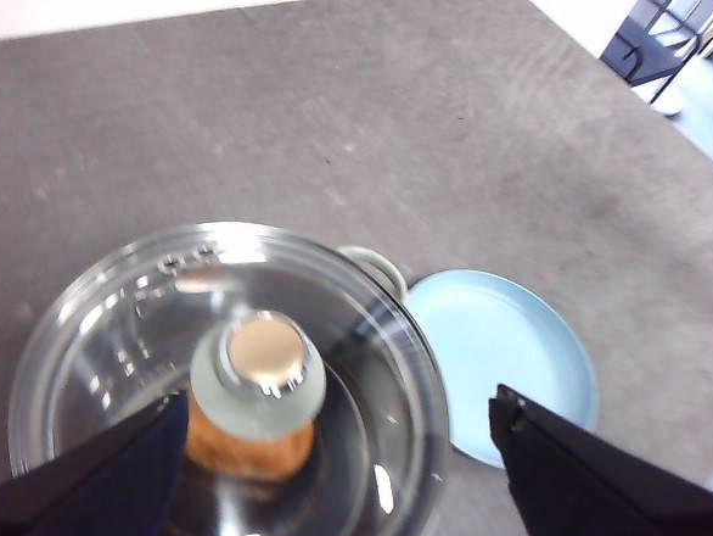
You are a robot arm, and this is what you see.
**Left or right of the gripper: the lid knob near (x=257, y=372)?**
left

**What is the depth value of the lid knob near (x=257, y=372)?**
271 mm

